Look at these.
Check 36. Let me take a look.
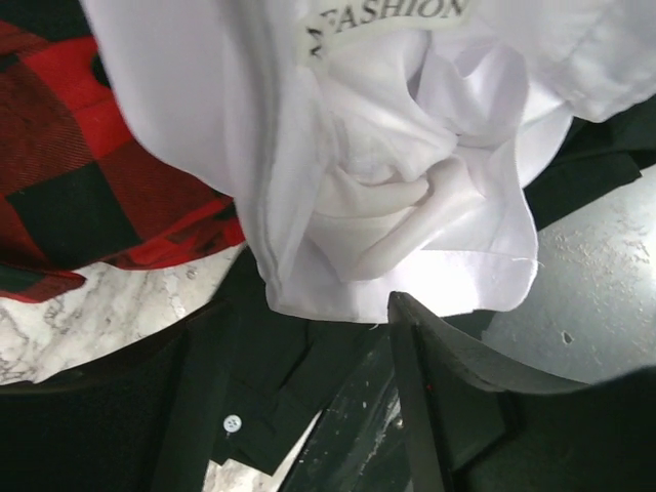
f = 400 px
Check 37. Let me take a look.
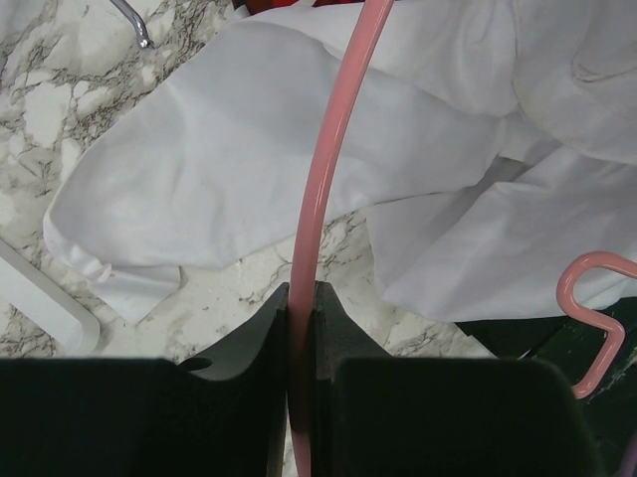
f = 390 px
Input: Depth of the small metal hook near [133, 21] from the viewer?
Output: Approximately 317 millimetres.
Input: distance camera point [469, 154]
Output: Approximately 261 millimetres.
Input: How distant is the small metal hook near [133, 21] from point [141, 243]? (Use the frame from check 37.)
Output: Approximately 183 millimetres.
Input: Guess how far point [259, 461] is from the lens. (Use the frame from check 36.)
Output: Approximately 296 millimetres.
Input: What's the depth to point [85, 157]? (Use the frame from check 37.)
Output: Approximately 305 millimetres.
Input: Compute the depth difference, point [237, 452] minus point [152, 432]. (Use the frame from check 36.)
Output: Approximately 212 millimetres.
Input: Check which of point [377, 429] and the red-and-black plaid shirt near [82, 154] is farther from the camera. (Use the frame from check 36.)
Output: Point [377, 429].
